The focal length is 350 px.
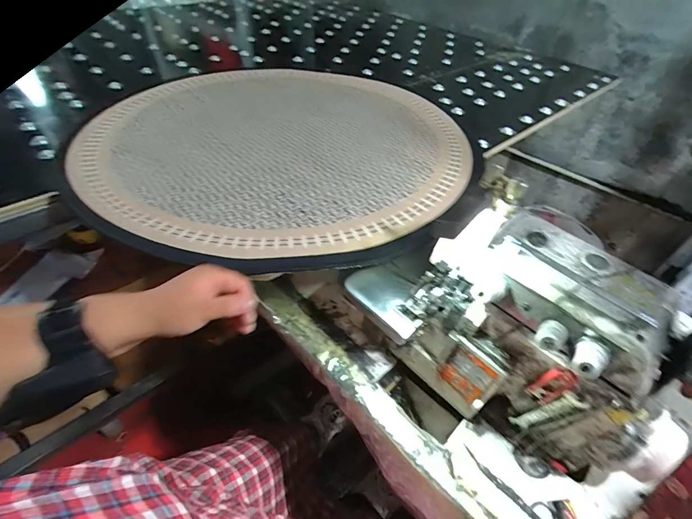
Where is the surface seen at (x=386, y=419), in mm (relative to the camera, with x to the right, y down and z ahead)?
(50, 199, 436)

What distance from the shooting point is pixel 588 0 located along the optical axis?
4.192 feet

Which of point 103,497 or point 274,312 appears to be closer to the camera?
point 103,497

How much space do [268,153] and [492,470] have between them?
57.8 centimetres

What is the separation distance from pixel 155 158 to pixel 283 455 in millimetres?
579

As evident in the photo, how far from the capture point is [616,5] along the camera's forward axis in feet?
4.121

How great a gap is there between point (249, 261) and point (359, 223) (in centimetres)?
16.4

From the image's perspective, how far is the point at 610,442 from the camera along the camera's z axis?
350 mm

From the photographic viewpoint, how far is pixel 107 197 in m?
0.504

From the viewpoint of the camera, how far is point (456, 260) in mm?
391

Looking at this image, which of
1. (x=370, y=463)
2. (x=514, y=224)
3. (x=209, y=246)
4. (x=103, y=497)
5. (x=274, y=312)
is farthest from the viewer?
(x=370, y=463)

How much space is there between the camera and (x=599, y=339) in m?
0.320

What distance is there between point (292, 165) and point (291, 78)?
39.7 centimetres

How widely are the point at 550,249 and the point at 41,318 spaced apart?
1.627 feet

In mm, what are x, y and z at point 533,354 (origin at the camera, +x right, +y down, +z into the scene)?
(192, 98, 362)

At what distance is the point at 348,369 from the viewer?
47.5 cm

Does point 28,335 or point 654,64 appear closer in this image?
point 28,335

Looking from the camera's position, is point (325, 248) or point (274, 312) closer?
point (325, 248)

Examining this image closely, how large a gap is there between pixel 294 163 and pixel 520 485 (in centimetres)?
54.8

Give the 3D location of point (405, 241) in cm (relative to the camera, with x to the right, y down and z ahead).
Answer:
(8.4, -2.5, 49.6)

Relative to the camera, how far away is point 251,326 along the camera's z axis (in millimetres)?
369

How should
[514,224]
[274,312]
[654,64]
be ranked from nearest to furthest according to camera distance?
[514,224] < [274,312] < [654,64]

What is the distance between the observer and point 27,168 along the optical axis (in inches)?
22.50
